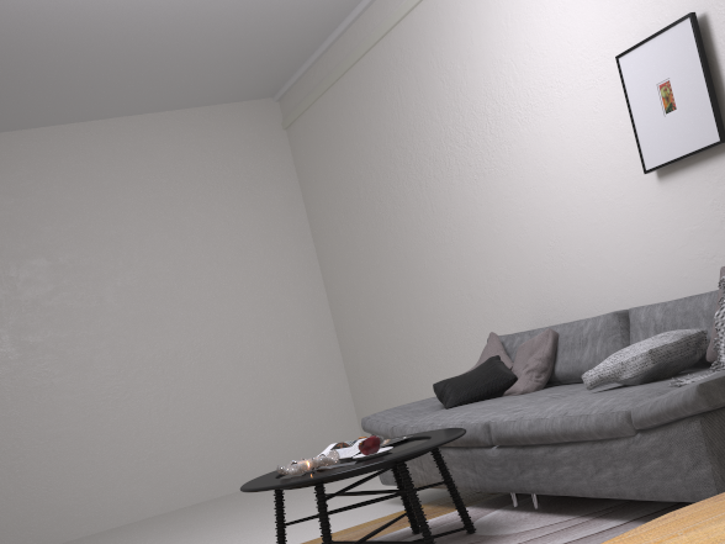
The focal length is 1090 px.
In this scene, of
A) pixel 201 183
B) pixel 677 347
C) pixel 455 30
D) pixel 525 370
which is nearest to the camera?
pixel 677 347

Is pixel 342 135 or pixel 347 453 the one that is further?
pixel 342 135

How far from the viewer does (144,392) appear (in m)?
8.94

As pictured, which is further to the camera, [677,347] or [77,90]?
[77,90]

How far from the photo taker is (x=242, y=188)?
9489 millimetres

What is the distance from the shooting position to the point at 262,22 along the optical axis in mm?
7640

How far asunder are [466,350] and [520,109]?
1888 mm

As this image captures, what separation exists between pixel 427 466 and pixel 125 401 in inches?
162

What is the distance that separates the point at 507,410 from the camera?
16.0ft

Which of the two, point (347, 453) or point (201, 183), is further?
point (201, 183)

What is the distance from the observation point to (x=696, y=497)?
135 inches

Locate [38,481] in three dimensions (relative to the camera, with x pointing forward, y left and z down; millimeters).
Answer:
(8553, 2469, 1611)

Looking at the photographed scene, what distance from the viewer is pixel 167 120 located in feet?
30.7

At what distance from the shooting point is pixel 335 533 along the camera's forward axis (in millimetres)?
5452

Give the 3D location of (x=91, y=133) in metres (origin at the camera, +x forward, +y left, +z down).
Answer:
(9.12, 2.18, -1.11)

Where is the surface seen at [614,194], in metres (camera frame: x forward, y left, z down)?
(5.46, -1.27, -0.39)

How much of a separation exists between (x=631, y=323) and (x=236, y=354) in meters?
4.85

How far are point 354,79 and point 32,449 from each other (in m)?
3.74

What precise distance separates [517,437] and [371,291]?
14.0ft

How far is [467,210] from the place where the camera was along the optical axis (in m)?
6.93

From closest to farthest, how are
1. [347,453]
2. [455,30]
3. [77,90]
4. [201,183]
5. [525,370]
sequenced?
1. [347,453]
2. [525,370]
3. [455,30]
4. [77,90]
5. [201,183]

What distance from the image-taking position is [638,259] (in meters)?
5.38

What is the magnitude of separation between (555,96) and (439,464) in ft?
7.51
